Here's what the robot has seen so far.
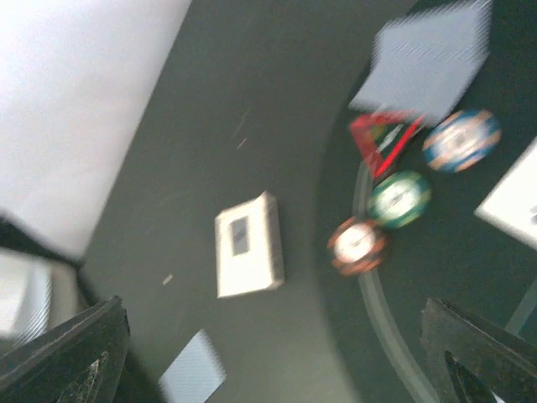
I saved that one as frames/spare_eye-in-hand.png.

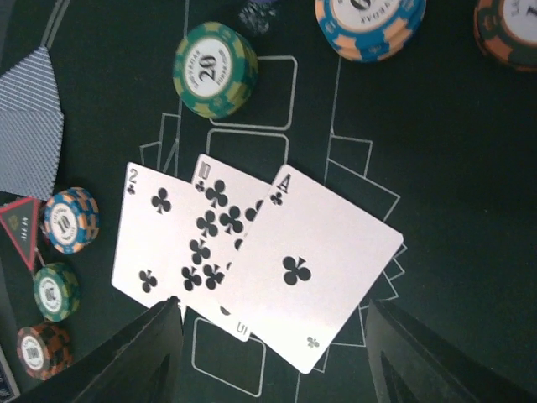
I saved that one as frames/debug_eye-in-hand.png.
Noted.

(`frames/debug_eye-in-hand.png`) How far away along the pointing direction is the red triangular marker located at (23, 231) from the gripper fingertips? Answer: About 134 mm.
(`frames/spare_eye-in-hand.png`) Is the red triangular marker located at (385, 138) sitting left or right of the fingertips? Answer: Right.
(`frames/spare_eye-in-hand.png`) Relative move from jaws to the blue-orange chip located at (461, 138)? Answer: Right: 136 mm, up: 11 mm and forward: 161 mm.
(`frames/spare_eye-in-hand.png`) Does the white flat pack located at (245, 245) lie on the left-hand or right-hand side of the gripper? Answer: Left.
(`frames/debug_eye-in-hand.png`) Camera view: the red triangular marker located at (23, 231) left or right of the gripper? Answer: Left.
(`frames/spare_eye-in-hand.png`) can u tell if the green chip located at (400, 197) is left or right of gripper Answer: Right.
